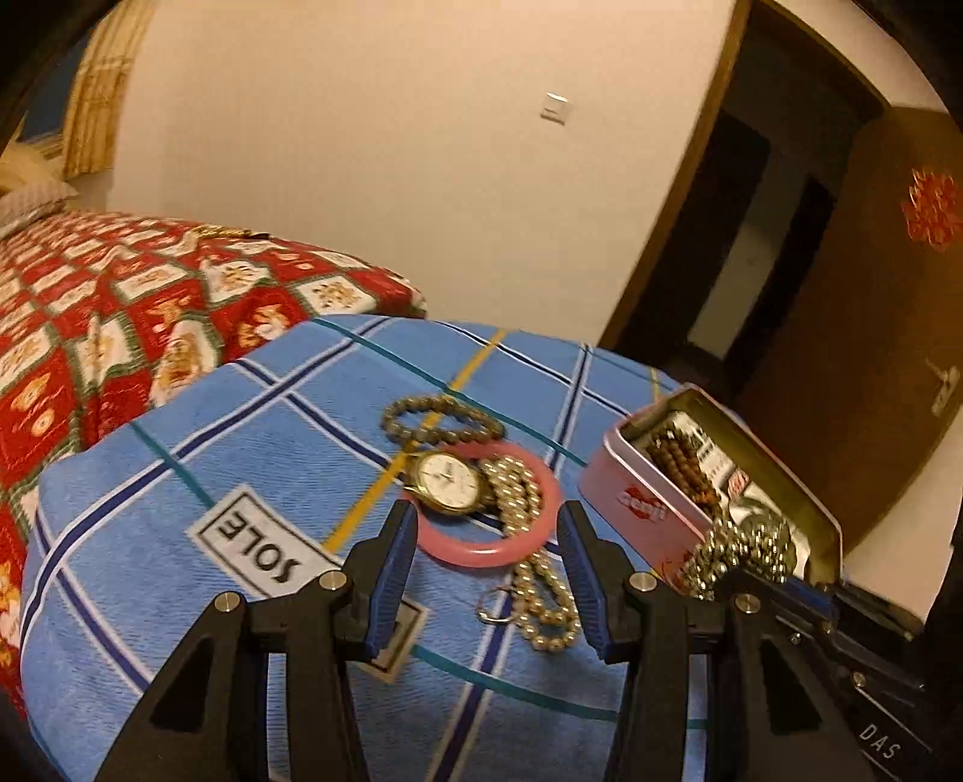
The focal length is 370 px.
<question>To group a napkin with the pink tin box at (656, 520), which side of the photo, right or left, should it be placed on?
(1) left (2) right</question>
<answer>(2) right</answer>
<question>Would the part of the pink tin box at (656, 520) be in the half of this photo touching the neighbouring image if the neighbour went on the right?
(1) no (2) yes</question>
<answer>(2) yes</answer>
